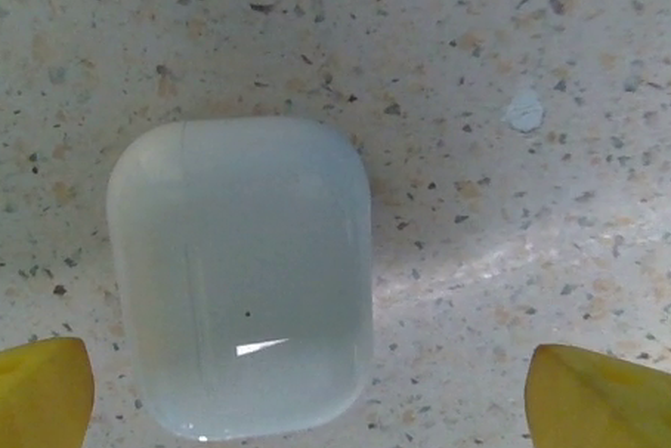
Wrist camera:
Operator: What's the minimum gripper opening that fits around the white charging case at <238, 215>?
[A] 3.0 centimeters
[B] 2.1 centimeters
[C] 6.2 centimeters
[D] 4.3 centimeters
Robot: [D] 4.3 centimeters
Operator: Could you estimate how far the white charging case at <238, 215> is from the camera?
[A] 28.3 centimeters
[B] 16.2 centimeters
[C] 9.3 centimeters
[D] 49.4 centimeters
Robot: [C] 9.3 centimeters
